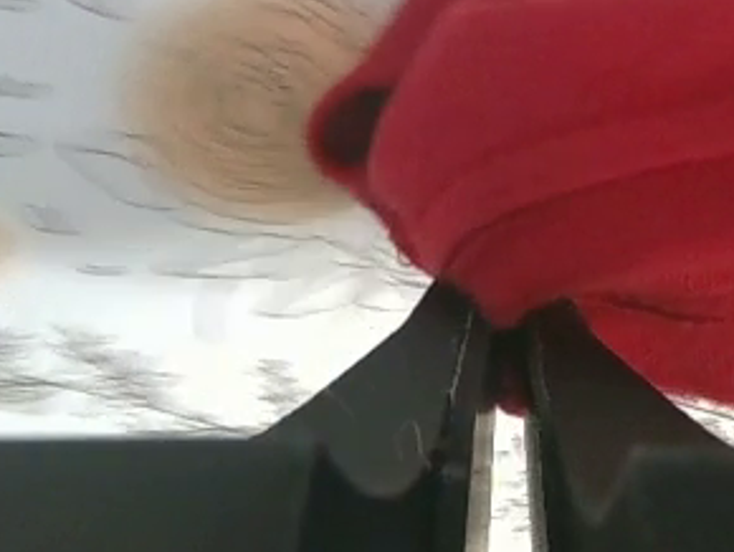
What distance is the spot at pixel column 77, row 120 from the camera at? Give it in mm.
150
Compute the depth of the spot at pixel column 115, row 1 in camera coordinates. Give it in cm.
14.1
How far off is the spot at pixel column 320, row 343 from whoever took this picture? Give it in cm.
17.8
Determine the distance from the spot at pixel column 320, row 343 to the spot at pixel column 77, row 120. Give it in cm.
5.6
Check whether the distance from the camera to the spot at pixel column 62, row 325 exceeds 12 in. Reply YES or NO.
NO
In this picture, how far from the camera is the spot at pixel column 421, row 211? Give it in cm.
13.6
